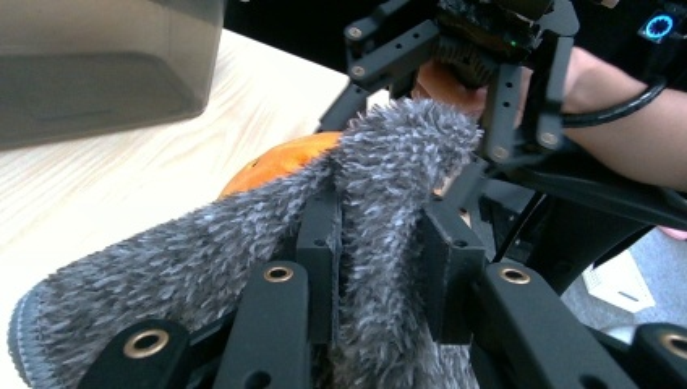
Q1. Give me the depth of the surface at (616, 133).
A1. Approx. 0.308 metres.

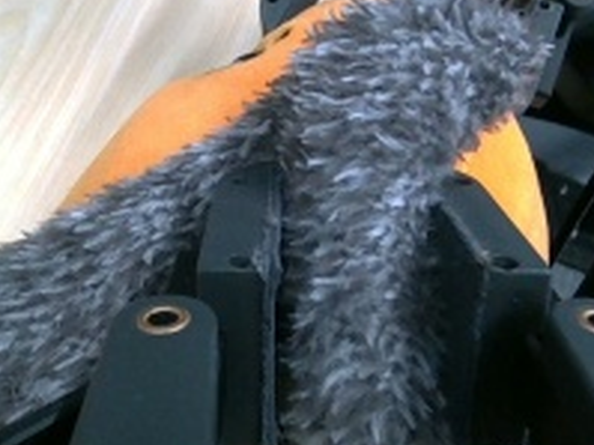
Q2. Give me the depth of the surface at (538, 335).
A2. Approx. 0.077 metres.

